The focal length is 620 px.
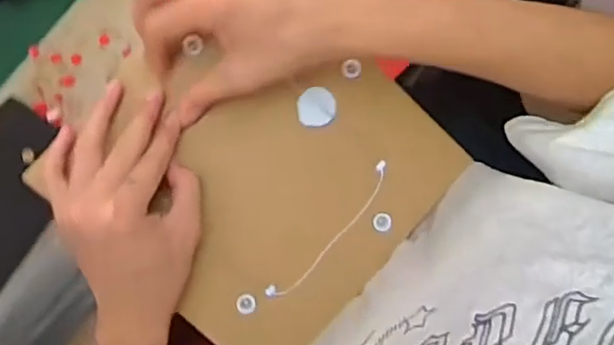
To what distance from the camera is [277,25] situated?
0.35m

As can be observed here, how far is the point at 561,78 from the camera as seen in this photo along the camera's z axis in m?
0.40

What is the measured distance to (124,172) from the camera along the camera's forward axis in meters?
0.37

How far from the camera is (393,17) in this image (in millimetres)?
365

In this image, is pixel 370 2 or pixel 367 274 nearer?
pixel 370 2

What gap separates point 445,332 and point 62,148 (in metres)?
0.26

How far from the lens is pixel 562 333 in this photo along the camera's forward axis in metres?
0.25

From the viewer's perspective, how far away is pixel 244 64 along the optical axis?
0.36m

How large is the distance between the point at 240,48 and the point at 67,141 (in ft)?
0.42

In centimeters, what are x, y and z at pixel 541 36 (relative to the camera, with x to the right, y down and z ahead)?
(14.8, -8.6, 39.0)

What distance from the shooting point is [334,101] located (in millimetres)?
431

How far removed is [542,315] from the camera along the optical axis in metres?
0.26

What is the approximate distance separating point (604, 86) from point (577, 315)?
0.20m

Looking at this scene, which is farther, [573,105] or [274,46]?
[573,105]

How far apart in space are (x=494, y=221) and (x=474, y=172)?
0.327 ft

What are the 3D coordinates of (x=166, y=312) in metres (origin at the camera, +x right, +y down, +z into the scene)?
(-0.086, 0.086, 0.377)

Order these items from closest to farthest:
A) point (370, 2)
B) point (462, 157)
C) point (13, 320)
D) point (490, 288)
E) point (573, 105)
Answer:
1. point (490, 288)
2. point (370, 2)
3. point (573, 105)
4. point (462, 157)
5. point (13, 320)

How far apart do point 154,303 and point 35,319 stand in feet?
1.42

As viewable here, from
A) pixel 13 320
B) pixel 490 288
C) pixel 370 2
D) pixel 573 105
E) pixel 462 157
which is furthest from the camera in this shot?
pixel 13 320

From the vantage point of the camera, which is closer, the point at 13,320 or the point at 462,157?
the point at 462,157

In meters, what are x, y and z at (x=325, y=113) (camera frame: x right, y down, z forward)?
(0.013, -0.042, 0.431)

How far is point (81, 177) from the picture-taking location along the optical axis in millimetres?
377
